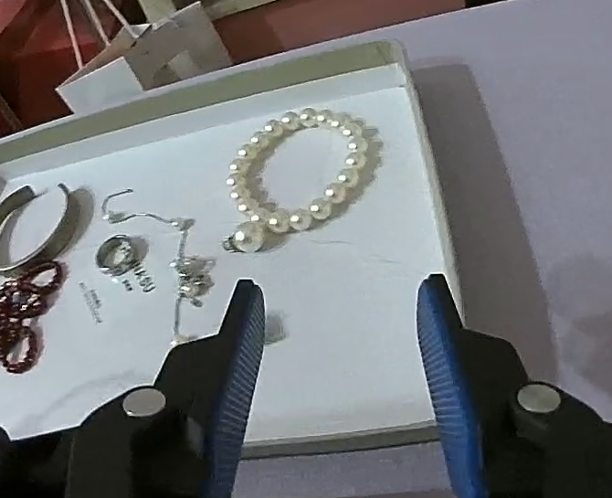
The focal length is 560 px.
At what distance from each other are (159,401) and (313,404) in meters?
0.123

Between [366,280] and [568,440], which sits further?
[366,280]

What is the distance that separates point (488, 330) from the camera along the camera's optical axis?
0.634 feet

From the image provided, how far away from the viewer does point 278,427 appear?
0.196m

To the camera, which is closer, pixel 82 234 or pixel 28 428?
pixel 28 428

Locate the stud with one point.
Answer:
(277, 331)

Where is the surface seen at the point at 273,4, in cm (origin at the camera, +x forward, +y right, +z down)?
(61.7, -4.1, -28.5)

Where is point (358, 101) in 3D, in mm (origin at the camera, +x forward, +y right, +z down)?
(275, 26, -73)

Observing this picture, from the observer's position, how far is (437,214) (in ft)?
0.687

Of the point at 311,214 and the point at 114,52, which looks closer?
the point at 311,214

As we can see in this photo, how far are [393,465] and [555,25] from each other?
244mm

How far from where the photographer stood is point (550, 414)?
3.00 inches

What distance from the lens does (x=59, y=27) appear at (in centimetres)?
63.1

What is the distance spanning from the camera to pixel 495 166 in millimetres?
233

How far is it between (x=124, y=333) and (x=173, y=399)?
167 mm

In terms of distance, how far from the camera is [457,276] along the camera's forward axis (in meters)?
0.196

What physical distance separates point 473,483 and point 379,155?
0.196 meters

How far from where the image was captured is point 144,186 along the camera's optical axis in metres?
0.289
